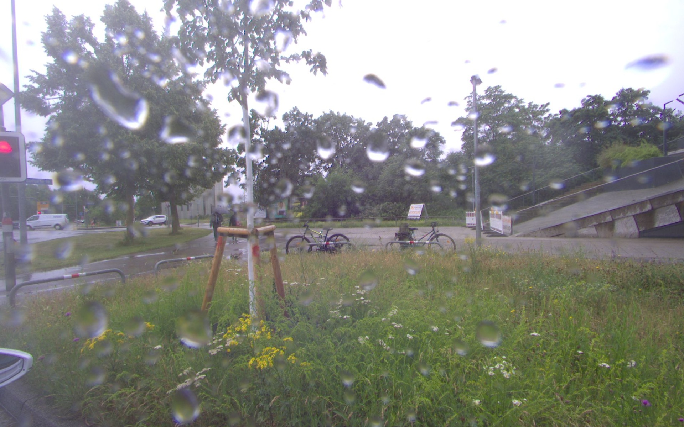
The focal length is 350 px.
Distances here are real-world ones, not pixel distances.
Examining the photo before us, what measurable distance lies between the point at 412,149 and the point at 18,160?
1581 inches

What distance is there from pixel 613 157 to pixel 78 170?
26.7 meters

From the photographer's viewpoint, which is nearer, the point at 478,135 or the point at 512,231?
the point at 478,135

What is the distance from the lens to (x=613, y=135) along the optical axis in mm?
34518

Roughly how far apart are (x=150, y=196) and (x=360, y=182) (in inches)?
1027

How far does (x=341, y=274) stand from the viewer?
6.45m

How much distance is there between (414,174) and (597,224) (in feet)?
93.3

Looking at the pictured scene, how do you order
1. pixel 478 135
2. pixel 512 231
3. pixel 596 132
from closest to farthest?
pixel 478 135, pixel 512 231, pixel 596 132

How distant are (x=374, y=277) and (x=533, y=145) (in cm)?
3898

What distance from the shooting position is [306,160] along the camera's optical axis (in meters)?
49.2

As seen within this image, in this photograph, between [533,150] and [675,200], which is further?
[533,150]

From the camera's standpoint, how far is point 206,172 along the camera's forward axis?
84.0ft

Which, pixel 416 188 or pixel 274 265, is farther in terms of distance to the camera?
pixel 416 188

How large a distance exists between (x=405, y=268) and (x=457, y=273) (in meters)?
0.94

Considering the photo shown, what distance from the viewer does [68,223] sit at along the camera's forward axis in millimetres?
45705

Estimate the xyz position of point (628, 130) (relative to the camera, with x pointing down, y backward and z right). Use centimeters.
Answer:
(-902, -3645, 2977)

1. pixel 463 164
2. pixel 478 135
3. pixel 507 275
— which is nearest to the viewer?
pixel 507 275

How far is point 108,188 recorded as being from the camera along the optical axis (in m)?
24.0

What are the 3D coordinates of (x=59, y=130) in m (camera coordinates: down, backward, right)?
(-3.45, -14.05, -11.37)

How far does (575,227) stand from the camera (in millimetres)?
13913

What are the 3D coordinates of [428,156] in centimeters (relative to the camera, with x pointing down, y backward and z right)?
(-796, -4550, 1119)

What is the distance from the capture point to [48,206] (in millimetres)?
61747

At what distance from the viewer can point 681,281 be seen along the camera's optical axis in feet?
15.7
